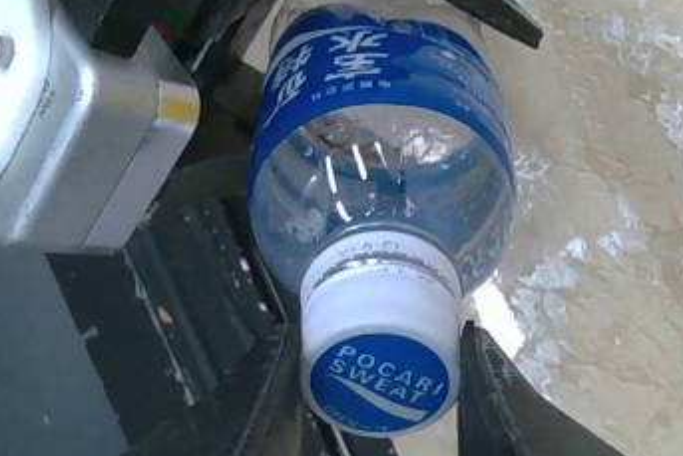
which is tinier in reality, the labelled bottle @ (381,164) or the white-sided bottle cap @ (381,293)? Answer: the white-sided bottle cap
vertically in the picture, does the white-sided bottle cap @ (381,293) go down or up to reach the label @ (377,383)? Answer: down
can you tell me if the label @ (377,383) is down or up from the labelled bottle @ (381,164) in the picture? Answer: down
